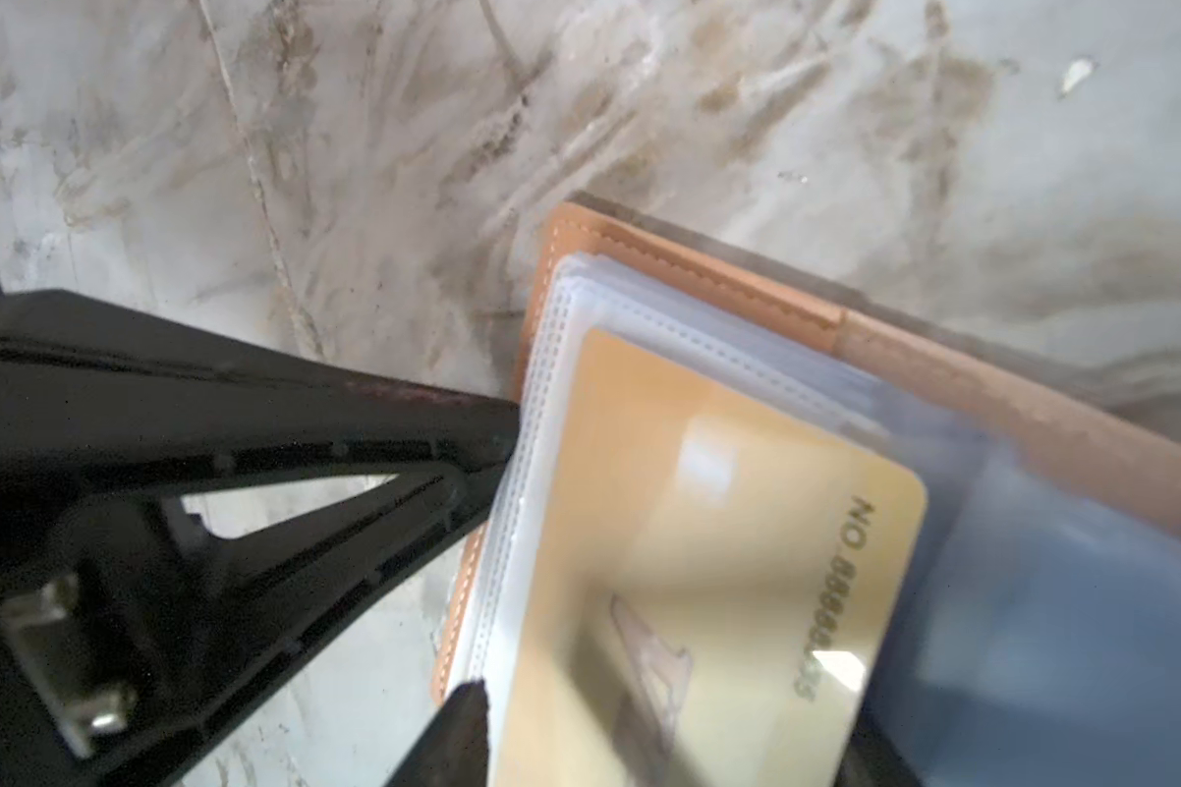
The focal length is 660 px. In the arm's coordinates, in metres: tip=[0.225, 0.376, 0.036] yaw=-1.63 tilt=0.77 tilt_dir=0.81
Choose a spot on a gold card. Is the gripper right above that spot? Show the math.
Gold card: at (731, 531)
Spot straight below the gripper: (661, 711)
Error right in the image ≈ 0.011 m
Error up in the image ≈ 0.027 m
Image right, in the arm's axes = (cos(yaw), sin(yaw)) = (cos(-1.63), sin(-1.63)) = (-0.059, -0.998)
Image up, in the arm's axes = (-sin(yaw), cos(yaw)) = (0.998, -0.059)
Move = error right × image right + error up × image up = 0.011 × (-0.059, -0.998) + 0.027 × (0.998, -0.059) = (0.026, -0.013) m
New position = tip + move = (0.225, 0.376) + (0.026, -0.013) = (0.251, 0.363) m
Length of the move = √(0.026² + (-0.013)²) = 0.029 m
Lined up (within 0.02 m)? 0.029 ≥ 0.02, so no
